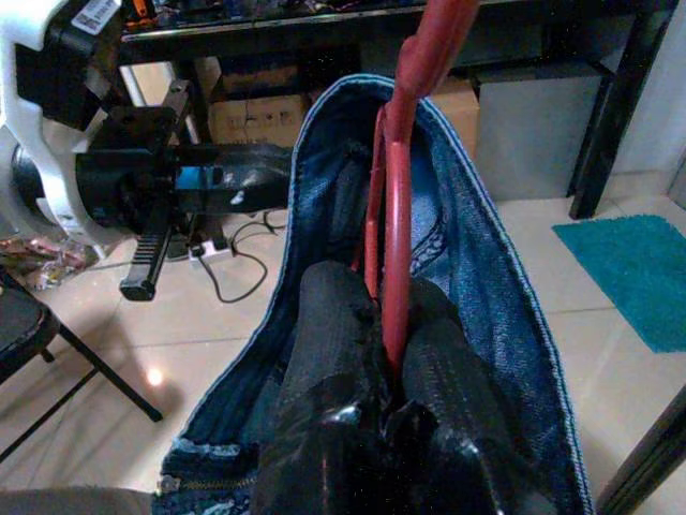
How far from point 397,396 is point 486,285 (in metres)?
0.045

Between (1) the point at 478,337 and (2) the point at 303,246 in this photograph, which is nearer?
(1) the point at 478,337

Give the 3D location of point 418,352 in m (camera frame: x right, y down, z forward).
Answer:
(0.012, 0.015, 0.066)

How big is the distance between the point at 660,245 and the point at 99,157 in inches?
52.00

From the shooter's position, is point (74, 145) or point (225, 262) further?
point (225, 262)

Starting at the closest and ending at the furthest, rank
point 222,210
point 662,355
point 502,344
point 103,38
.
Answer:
1. point 502,344
2. point 103,38
3. point 222,210
4. point 662,355

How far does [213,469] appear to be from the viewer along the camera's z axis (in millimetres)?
172

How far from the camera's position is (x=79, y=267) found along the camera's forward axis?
1.384m

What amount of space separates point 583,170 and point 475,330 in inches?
49.81

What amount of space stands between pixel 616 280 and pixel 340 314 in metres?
1.196

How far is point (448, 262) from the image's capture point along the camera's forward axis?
0.118 m

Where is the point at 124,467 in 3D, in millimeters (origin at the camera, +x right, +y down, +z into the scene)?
(-445, 450, 894)

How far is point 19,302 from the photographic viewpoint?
846mm

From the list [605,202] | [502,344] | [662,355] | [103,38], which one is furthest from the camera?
[605,202]

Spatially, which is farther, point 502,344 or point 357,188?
point 357,188

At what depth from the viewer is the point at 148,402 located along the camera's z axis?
3.165ft

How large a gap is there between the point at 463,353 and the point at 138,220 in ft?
0.575

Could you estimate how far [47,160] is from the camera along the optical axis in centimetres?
16.6

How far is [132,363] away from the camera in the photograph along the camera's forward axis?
3.485 feet

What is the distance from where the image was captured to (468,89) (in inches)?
43.45

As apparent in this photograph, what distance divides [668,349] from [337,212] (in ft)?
3.517

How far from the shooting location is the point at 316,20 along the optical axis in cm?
94.6

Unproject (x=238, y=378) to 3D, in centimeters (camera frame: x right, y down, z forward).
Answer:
(-3.9, 4.9, 16.5)
